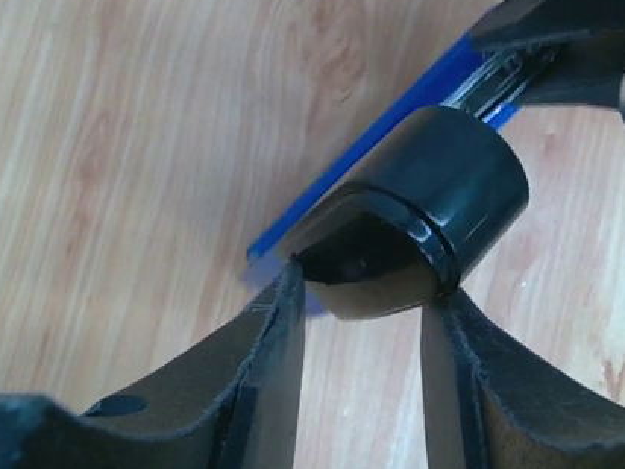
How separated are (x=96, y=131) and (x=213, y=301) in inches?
3.07

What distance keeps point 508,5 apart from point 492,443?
189 millimetres

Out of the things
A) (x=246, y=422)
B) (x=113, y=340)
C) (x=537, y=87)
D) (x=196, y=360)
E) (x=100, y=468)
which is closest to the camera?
(x=100, y=468)

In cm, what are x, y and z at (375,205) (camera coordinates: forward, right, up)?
(10.3, 1.0, 0.5)

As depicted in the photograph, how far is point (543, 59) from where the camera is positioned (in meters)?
0.22

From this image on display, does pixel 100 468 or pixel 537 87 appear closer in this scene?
pixel 100 468

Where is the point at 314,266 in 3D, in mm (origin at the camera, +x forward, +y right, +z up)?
(115, 1, -5)

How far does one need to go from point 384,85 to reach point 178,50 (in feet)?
0.28

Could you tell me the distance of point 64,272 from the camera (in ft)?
0.82

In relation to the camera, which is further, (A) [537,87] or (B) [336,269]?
(A) [537,87]

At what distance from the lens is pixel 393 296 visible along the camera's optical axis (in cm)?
11.1

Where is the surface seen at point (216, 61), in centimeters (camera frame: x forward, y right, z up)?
(26.0, -3.7, 6.8)

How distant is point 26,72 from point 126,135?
0.04m

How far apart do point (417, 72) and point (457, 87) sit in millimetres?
50

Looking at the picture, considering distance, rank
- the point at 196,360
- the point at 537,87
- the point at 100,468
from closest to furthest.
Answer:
the point at 100,468
the point at 196,360
the point at 537,87

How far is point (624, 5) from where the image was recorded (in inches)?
5.60

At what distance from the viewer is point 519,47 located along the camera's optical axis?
0.21 meters

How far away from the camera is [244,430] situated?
70 millimetres

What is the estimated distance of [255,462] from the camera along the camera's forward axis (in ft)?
0.25

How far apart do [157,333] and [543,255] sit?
16.6 cm

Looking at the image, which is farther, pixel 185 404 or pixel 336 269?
pixel 336 269

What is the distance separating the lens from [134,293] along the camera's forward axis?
0.26 metres

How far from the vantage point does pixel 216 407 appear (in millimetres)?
75
